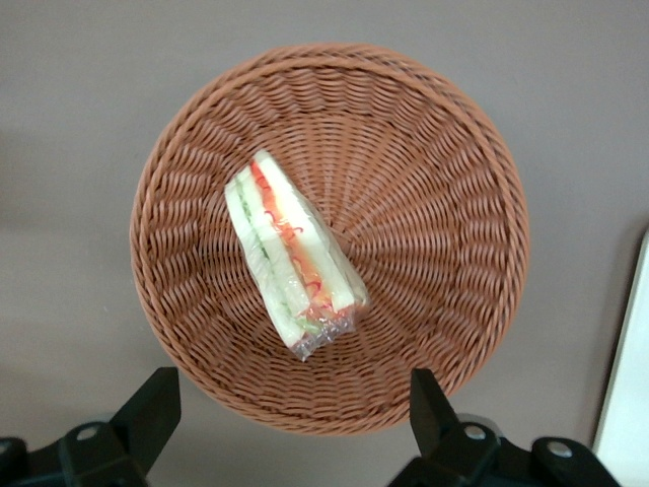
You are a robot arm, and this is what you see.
<question>Guess how far the basket seen at (447, 203) is from the lens. (Unit: mm) No need to be exact.</question>
<answer>323 mm</answer>
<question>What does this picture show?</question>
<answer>A plastic-wrapped sandwich lies in a round woven basket on a grey surface, with two black gripper fingers at the bottom edge.</answer>
<question>The sandwich seen at (289, 249) and the surface at (6, 197): which is further from the camera?</question>
<answer>the surface at (6, 197)</answer>
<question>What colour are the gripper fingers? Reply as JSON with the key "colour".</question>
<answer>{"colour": "black"}</answer>
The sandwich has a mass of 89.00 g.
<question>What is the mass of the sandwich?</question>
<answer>89.00 g</answer>
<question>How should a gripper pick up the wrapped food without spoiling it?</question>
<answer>Gently, with a light squeeze</answer>
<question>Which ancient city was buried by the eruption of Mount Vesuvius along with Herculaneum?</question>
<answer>Pompeii</answer>
<question>At what distance from the camera does the surface at (101, 354) appear (mm)? No need to be exact.</question>
<answer>360 mm</answer>
